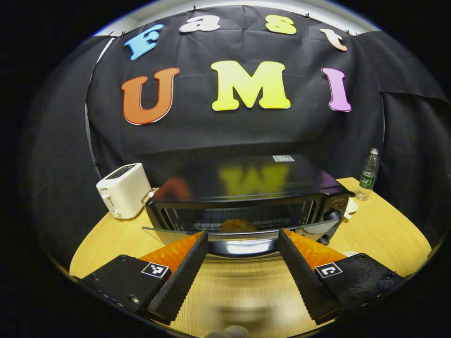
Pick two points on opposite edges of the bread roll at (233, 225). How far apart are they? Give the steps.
True size: about 6.1 cm
Edges: (221, 225), (254, 225)
Size in pixels = 254 - 221 = 33 px
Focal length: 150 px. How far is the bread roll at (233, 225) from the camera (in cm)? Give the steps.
Depth = focal length * true size / size in pixels = 150 * 6.1 / 33 = 27.7 cm
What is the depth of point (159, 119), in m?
0.504
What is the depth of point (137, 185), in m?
0.418
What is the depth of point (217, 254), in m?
0.132
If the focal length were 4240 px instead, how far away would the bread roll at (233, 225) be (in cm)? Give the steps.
Depth = focal length * true size / size in pixels = 4240 * 6.1 / 33 = 783.8 cm
